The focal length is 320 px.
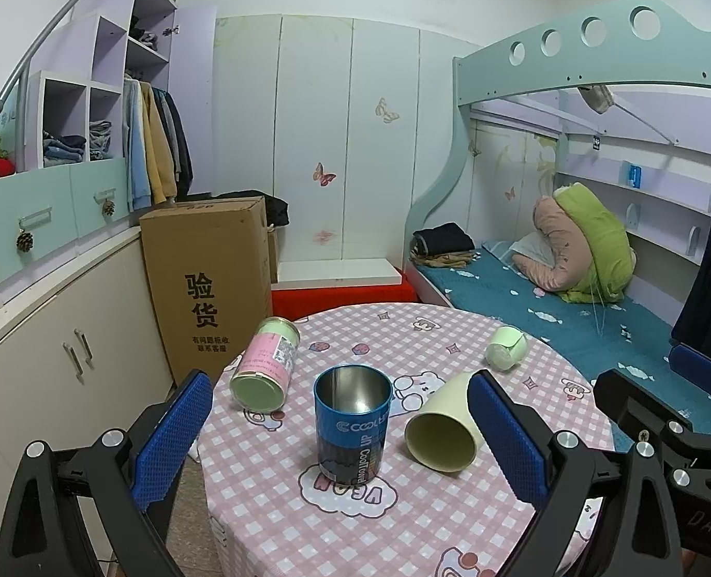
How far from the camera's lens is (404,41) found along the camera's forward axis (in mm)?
1432

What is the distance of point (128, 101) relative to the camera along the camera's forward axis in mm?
872

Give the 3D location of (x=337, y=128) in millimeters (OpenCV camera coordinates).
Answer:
(-92, -878, 1599)

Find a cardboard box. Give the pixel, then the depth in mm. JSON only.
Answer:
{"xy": [208, 289], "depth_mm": 1084}

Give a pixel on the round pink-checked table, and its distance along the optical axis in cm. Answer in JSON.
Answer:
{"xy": [389, 542], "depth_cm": 21.6}

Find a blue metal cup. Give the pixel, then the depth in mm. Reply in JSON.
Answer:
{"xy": [352, 431], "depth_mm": 238}

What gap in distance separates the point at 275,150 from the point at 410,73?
0.907 m

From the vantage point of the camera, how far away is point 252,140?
5.053ft

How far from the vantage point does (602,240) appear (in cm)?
124.0

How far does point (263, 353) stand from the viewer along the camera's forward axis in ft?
1.233

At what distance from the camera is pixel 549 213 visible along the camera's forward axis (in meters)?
1.487

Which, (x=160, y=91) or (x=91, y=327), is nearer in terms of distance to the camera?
(x=91, y=327)

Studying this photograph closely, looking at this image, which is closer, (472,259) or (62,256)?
(62,256)

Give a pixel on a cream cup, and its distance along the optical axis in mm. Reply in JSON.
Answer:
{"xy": [441, 428], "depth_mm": 326}

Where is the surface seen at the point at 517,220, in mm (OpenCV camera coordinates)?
(1139, -468, 1998)

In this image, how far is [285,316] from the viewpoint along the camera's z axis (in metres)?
1.536

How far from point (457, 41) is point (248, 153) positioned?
4.788 ft

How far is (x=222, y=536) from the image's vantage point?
232 mm

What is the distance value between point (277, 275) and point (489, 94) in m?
1.418

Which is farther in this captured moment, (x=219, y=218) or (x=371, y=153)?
(x=371, y=153)

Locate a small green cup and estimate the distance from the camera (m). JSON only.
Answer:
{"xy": [507, 347], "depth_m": 0.428}

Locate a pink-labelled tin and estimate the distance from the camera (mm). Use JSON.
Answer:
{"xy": [266, 369], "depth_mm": 352}

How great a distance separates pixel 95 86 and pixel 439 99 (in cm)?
173.9
